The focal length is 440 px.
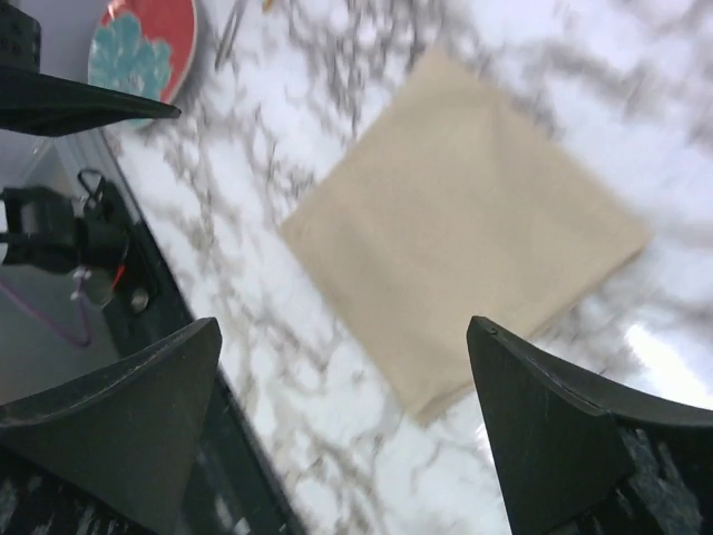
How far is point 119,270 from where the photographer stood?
0.581 metres

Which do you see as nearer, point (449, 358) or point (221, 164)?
point (449, 358)

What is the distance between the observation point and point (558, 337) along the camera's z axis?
34.5 centimetres

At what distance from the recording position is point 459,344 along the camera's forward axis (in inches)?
14.94

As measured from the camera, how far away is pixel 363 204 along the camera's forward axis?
431 mm

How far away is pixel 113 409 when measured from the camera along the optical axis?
8.5 cm

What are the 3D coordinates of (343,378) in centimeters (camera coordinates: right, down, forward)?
(-1.6, 10.6, 42.9)

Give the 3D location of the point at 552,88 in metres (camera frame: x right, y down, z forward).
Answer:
(0.160, -0.151, 0.361)

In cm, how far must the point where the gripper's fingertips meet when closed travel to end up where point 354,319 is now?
27.8

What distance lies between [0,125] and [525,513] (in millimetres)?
277

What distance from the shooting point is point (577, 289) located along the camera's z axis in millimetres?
341

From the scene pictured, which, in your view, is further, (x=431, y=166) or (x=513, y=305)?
(x=431, y=166)

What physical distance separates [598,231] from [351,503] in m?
0.328

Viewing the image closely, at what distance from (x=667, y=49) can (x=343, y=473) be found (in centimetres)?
44.9

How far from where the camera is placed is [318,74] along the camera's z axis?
47.0 cm

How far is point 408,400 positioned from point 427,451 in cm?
4.7

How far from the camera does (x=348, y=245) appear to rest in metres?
0.436

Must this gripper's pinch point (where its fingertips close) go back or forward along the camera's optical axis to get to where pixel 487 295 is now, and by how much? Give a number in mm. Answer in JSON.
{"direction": "forward", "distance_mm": 223}

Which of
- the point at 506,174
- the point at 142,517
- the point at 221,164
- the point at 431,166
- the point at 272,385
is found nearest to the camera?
the point at 142,517

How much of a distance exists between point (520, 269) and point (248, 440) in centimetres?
33.5

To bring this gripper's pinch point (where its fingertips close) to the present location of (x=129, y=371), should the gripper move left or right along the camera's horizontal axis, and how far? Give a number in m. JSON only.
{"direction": "left", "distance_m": 0.045}

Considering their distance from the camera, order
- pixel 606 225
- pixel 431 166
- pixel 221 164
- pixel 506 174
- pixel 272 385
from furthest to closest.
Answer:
pixel 221 164 > pixel 272 385 > pixel 431 166 > pixel 506 174 > pixel 606 225

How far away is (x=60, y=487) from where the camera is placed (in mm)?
70

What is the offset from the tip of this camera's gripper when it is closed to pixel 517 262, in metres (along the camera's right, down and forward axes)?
(0.137, -0.026, 0.214)

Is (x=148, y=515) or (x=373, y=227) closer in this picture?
(x=148, y=515)

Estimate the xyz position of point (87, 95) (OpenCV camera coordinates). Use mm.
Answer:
(-131, -84, 207)

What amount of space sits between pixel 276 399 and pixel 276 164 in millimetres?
255
